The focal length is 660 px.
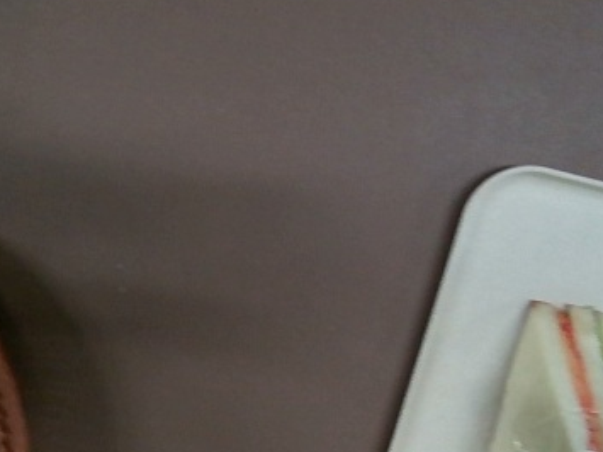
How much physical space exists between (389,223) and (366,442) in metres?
0.133

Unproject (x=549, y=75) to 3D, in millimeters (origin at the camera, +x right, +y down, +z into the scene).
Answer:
(130, -79, 365)

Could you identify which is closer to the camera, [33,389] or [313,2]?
[313,2]

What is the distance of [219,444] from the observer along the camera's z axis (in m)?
0.399

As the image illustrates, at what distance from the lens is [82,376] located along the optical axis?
396mm

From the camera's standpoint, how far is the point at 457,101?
368mm

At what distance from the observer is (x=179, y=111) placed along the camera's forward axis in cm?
37.4

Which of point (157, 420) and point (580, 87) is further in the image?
point (157, 420)

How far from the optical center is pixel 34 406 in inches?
15.76

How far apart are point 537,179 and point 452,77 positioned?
0.234 ft

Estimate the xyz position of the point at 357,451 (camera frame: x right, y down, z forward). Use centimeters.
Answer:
(3.3, 13.6, 39.5)

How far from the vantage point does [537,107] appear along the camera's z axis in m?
0.367

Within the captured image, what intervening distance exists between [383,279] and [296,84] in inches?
4.73

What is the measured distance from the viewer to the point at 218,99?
373mm

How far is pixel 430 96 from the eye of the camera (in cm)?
36.8

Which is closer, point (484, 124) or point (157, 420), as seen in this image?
point (484, 124)

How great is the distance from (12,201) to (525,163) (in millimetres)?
296

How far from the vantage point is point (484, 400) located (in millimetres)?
386

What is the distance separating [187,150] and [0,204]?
0.121 metres

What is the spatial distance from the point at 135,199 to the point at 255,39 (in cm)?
11.4

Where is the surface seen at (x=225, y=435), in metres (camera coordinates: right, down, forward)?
(-0.047, 0.129, 0.398)
